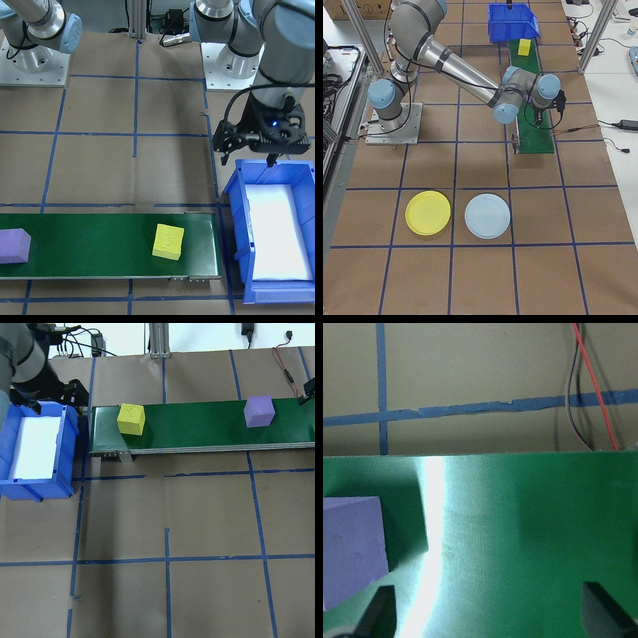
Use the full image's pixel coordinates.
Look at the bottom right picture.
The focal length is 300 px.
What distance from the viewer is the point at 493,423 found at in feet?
0.848

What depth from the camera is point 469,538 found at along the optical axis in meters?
0.199

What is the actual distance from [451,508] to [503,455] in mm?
50

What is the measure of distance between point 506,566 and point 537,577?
0.063 ft

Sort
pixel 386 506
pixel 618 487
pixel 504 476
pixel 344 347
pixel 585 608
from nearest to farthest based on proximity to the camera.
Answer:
1. pixel 585 608
2. pixel 618 487
3. pixel 504 476
4. pixel 386 506
5. pixel 344 347

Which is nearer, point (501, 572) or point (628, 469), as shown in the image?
point (628, 469)

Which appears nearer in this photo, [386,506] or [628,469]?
[628,469]

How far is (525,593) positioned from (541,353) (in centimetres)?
17.8

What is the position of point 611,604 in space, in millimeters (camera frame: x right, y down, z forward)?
(53, 50, 125)

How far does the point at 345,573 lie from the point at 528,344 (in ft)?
0.706

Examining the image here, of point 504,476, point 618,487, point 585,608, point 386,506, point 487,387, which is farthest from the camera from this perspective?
point 487,387

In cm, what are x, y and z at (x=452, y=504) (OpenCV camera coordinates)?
(-1.9, 1.6, 20.1)

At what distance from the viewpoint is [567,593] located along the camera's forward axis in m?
0.180

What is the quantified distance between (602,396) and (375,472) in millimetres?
176

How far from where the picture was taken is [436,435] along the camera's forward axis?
27.8cm

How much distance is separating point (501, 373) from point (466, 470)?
103 mm

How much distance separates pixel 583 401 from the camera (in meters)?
0.233

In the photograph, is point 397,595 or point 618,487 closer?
point 618,487

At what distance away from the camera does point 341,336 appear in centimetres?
30.7

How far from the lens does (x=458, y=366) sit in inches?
10.44

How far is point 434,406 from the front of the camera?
27.6 centimetres

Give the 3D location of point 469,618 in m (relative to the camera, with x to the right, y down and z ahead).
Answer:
(-0.008, 0.092, 0.203)

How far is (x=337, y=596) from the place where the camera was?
184 millimetres
